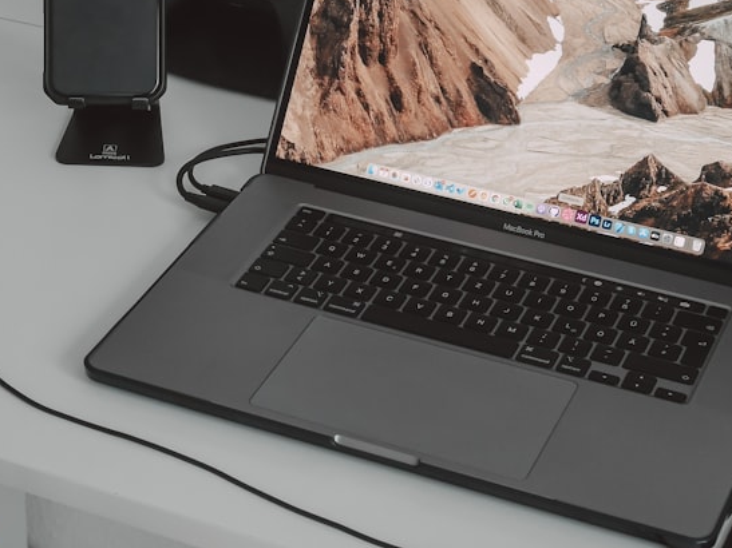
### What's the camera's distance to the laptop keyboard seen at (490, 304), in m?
1.237 meters.

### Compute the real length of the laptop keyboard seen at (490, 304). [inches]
10.5 inches.

